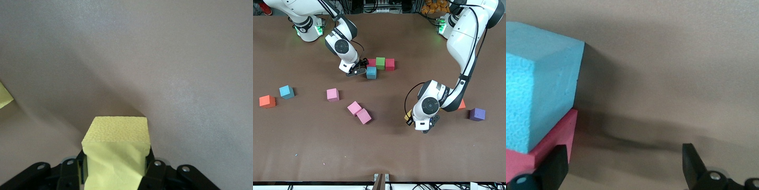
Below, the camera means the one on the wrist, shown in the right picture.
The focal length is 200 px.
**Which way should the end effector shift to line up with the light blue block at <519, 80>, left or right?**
Left, judging by the image.

